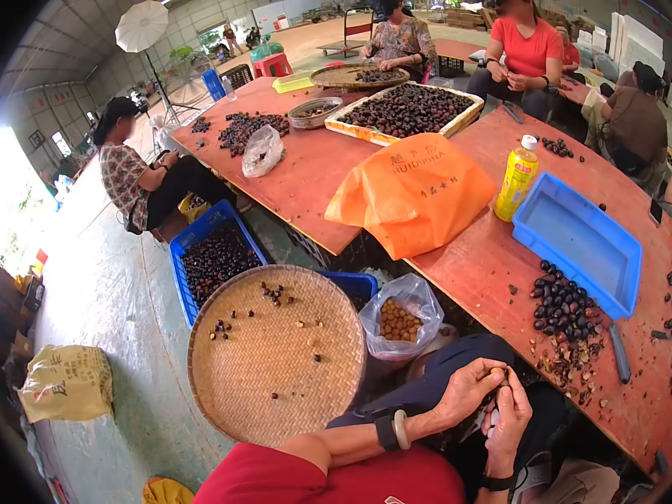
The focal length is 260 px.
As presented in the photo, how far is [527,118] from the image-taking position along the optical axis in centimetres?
70.4

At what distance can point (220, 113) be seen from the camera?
1.305 m

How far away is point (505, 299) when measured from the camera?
40.6 cm

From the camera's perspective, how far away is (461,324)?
0.772m

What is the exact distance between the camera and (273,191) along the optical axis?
0.764m

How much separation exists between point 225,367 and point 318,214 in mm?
557

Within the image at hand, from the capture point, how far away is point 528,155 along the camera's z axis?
367mm

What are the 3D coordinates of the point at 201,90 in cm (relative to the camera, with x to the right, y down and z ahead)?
(-166.5, -191.8, 236.1)

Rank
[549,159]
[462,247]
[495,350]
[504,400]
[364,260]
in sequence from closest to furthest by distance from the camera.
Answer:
[504,400], [495,350], [462,247], [549,159], [364,260]

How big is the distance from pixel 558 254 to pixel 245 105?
1577 mm

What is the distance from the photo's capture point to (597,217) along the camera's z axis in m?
0.389

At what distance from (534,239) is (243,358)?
83.5 cm

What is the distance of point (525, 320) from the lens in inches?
14.65

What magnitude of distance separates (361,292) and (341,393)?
36.6 centimetres

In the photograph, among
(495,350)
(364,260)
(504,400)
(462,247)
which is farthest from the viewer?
(364,260)

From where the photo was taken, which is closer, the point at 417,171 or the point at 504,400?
the point at 504,400

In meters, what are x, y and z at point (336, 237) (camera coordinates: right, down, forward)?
(0.000, -0.036, 0.623)

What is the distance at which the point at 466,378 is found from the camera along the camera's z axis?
0.299 m

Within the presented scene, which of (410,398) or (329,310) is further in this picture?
(329,310)

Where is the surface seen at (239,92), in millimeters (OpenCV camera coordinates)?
(-721, -1138, 1518)

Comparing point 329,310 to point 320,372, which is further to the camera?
point 329,310

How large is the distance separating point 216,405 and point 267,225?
2.773 feet

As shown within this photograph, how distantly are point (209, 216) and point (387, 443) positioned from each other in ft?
4.175
